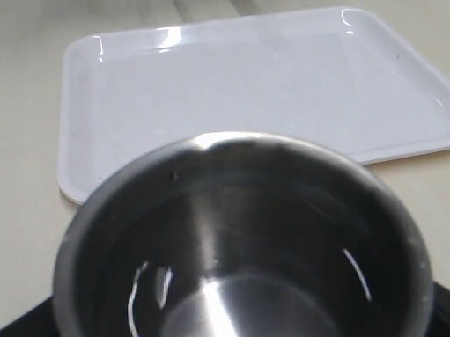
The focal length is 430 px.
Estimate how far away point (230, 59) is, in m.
0.350
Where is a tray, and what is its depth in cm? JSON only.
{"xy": [330, 77], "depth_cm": 33.1}
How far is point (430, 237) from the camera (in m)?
0.226
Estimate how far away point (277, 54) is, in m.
0.356
